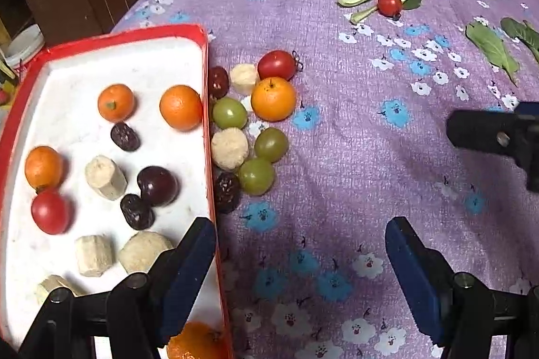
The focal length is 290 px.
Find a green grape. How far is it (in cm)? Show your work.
Location: (271, 145)
Edge pixels: (256, 138), (287, 150)
Apparent size = √((287 - 256)² + (150 - 138)²) = 33 px
Real size ≈ 2.4 cm
Depth = focal length · real size / apparent size = 290 · 2.4 / 33 = 21.1 cm
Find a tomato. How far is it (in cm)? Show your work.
Location: (279, 64)
Edge pixels: (258, 64), (298, 65)
Apparent size = √((298 - 258)² + (65 - 64)²) = 40 px
Real size ≈ 3.5 cm
Depth = focal length · real size / apparent size = 290 · 3.5 / 40 = 25.4 cm
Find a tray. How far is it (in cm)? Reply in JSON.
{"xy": [54, 111], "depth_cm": 21.4}
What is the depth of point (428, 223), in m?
0.194
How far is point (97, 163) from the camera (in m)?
0.168
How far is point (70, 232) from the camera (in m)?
0.161
